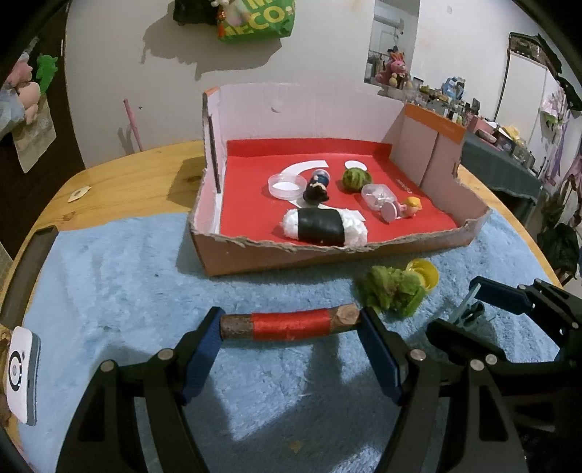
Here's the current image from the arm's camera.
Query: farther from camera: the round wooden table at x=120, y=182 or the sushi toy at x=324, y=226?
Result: the round wooden table
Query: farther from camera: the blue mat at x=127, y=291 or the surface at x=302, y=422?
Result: the blue mat at x=127, y=291
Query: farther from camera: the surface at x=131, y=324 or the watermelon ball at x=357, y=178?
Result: the watermelon ball at x=357, y=178
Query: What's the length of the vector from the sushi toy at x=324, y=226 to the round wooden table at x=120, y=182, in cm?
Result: 32.5 cm
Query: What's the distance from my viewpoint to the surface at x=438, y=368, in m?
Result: 0.060 m
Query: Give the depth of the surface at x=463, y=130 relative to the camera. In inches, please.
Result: 6.6 in
